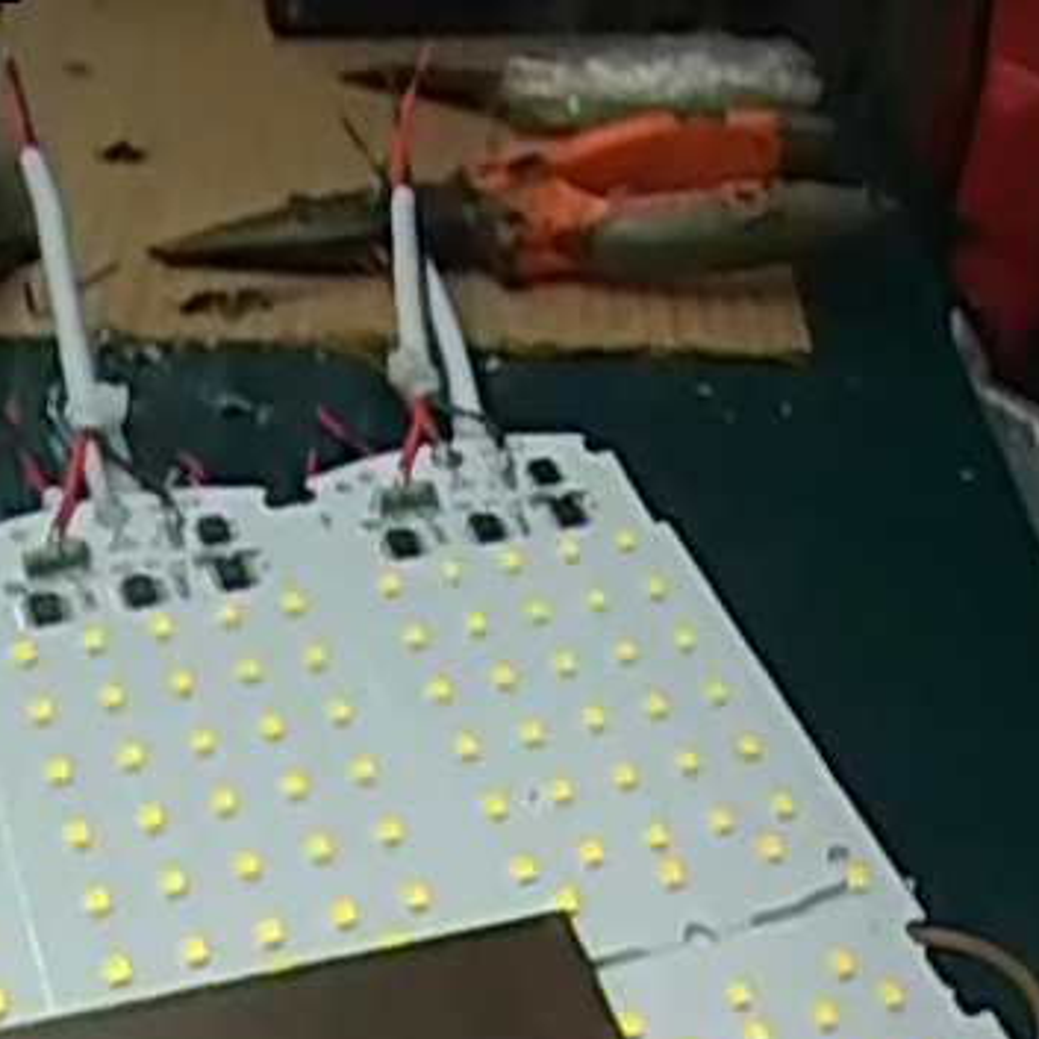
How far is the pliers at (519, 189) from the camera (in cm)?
42.9
